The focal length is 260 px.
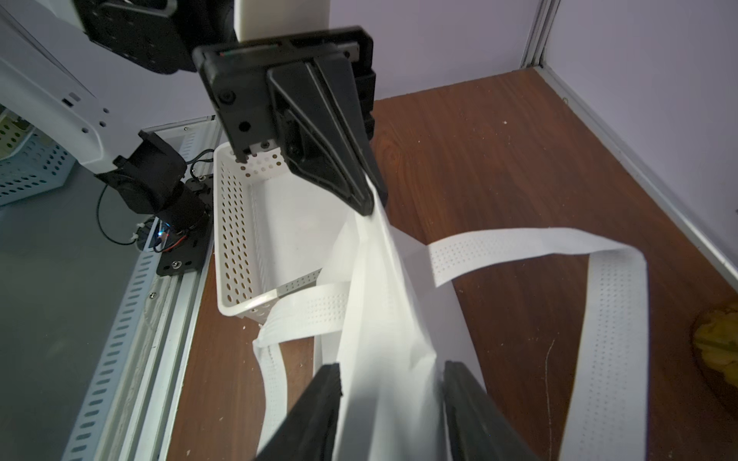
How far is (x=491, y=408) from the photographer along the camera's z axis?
0.234ft

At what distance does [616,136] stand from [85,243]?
986 mm

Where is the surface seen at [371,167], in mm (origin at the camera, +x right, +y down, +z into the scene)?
(-5, -31, 134)

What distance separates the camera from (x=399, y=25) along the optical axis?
53.0 centimetres

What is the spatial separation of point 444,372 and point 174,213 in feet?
1.59

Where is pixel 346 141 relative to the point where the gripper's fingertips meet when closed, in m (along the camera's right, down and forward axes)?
(-0.019, -0.094, 0.039)

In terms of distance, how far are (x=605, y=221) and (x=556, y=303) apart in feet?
0.53

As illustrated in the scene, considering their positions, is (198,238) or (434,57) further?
(434,57)

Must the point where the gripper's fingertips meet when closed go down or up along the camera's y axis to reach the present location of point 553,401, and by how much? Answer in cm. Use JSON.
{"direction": "down", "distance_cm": 12.0}

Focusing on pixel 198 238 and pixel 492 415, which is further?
pixel 198 238

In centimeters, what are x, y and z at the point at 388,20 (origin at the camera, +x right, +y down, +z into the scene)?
(1.3, -39.7, 51.8)

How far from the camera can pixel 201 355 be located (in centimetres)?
34.9

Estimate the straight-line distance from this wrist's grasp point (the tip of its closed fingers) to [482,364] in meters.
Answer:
0.26

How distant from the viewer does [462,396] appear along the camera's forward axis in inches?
2.99

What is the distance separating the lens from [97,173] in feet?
1.10

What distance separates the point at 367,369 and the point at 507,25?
2.379ft

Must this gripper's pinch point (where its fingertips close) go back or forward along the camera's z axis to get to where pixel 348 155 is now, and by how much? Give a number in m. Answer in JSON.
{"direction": "forward", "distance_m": 0.037}

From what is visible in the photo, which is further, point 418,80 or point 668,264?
point 418,80

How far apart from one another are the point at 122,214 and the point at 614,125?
3.065 ft

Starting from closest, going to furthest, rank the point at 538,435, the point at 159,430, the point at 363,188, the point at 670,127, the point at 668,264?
the point at 363,188 → the point at 538,435 → the point at 159,430 → the point at 668,264 → the point at 670,127

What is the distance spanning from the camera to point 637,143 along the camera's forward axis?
1.399ft

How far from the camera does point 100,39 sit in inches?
7.14

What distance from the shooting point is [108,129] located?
32.0 centimetres

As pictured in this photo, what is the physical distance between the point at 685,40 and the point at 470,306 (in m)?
0.43

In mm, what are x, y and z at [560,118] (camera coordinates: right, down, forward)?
(358, -214, 518)

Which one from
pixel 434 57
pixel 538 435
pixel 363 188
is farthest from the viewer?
pixel 434 57

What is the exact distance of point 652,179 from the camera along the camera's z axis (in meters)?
0.41
